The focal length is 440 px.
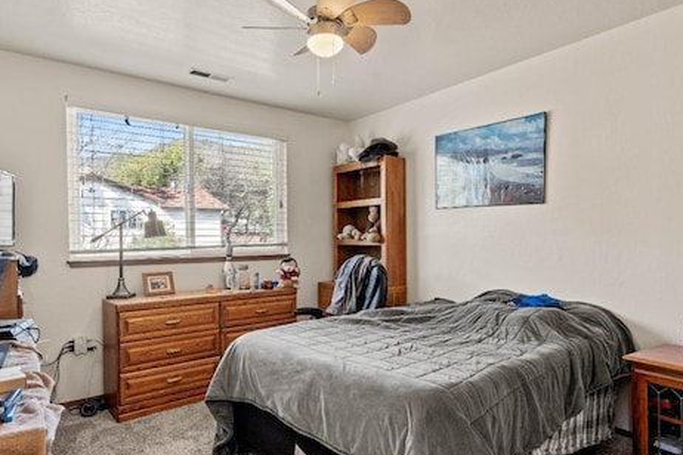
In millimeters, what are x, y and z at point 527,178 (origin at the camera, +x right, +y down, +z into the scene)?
(1391, -365, 3365)

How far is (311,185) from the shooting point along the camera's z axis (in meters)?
4.75

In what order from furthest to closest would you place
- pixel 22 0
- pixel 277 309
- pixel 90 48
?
pixel 277 309 > pixel 90 48 > pixel 22 0

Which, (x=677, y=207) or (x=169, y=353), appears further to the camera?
(x=169, y=353)

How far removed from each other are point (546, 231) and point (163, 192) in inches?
122

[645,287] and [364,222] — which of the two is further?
[364,222]

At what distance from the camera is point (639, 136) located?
281 cm

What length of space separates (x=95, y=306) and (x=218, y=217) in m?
1.28

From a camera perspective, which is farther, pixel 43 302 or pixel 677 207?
pixel 43 302

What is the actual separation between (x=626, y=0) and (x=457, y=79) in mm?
1376

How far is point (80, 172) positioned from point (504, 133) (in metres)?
3.32

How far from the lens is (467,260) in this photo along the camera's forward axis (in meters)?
3.82

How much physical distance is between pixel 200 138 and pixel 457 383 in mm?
3187

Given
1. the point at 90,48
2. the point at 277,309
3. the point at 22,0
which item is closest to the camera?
the point at 22,0

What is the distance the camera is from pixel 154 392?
10.4 ft

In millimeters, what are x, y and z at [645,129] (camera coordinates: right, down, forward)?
(1869, -599, 2792)

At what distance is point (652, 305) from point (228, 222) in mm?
3355

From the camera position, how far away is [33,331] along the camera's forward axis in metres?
2.14

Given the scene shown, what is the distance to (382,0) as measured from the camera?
2.10 metres

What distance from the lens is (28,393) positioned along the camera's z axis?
4.53ft

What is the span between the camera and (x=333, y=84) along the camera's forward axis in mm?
3871

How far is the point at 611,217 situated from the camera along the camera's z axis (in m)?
2.93

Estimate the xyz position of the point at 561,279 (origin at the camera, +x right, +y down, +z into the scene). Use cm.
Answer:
(157, 38, 317)
